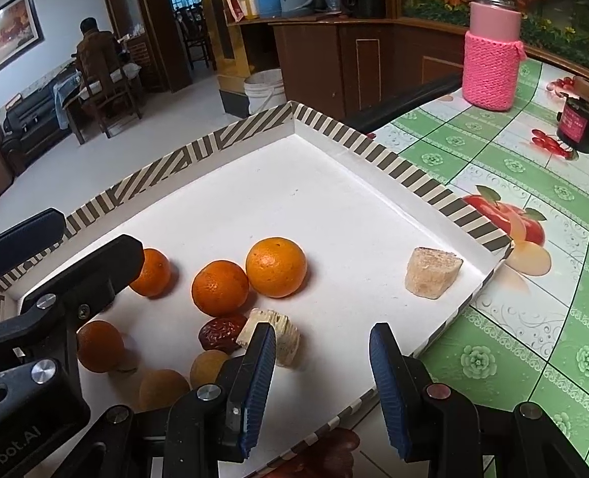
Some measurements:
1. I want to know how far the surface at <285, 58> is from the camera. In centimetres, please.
I'd say 141.8cm.
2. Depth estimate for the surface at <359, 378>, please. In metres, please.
0.144m or so.
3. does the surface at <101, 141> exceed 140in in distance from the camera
No.
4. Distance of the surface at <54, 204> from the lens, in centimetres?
Estimated at 194.6cm.
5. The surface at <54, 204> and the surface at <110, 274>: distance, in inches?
Roughly 103.6in in a straight line.
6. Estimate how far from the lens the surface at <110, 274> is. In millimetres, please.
98mm from the camera.
